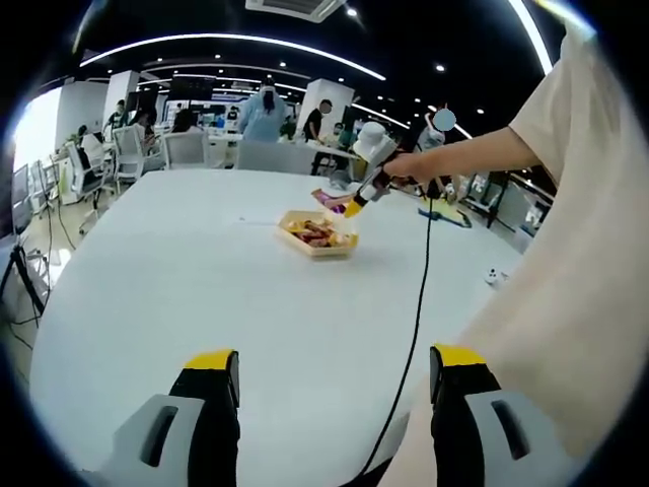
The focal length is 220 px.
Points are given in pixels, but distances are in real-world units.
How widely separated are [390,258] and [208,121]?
21.648 ft

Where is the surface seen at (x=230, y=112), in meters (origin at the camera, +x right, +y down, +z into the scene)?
(-2.809, -3.914, 4.685)

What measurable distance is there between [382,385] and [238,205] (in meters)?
0.609

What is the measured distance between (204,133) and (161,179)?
106.3 cm

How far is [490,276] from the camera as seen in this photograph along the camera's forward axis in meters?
0.610

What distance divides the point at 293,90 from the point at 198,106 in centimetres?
288.1

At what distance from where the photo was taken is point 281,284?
0.378 m

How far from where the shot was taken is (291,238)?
48.0 centimetres

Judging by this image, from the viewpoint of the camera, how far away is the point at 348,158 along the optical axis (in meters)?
3.521

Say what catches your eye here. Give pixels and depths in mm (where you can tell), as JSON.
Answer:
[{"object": "counter", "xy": [183, 294], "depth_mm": 287}, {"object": "tray", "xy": [315, 232], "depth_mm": 551}, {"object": "black cable", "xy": [415, 335]}]

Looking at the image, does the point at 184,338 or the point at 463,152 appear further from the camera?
the point at 463,152

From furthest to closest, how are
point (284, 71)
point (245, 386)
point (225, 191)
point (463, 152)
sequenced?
point (284, 71) → point (225, 191) → point (463, 152) → point (245, 386)

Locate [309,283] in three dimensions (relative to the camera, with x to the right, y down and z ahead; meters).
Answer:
(-0.038, 0.062, 0.401)

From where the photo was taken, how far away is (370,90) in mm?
4541

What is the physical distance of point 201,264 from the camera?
0.360 m

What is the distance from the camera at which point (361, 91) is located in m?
4.722

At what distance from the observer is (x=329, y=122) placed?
494.6cm

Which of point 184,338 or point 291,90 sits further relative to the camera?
point 291,90
